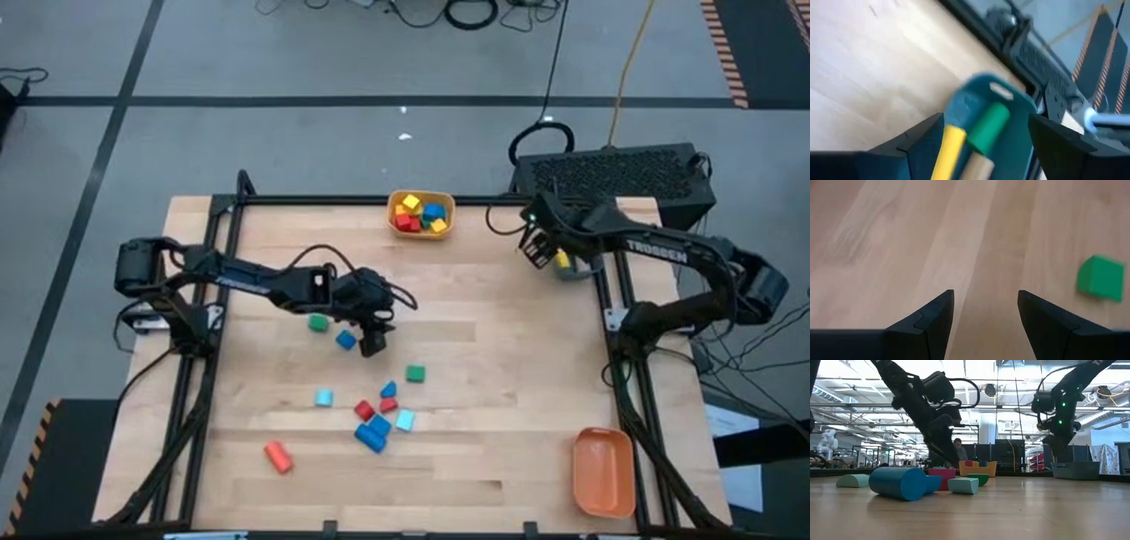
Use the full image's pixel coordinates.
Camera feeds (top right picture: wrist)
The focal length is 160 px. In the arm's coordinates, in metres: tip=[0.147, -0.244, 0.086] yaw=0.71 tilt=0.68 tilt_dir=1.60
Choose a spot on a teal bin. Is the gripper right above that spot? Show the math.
Teal bin: at (975, 95)
Where the gripper would land: (943, 116)
Error right in the image: about 0.040 m
Error up in the image: about 0.027 m
Image right, in the arm's axes = (cos(yaw), sin(yaw)) = (cos(0.71), sin(0.71)) = (0.758, 0.652)
Image up, in the arm's axes = (-sin(yaw), cos(yaw)) = (-0.652, 0.758)
Move = error right * image right + error up * image up = 0.040 * (0.758, 0.652) + 0.027 * (-0.652, 0.758) = (0.013, 0.047) m
New position = tip + move = (0.147, -0.244) + (0.013, 0.047) = (0.160, -0.197) m
Length of the move = sqrt(0.013^2 + 0.047^2) = 0.049 m
Lined up (within 0.02 m)? 0.049 >= 0.02, so no
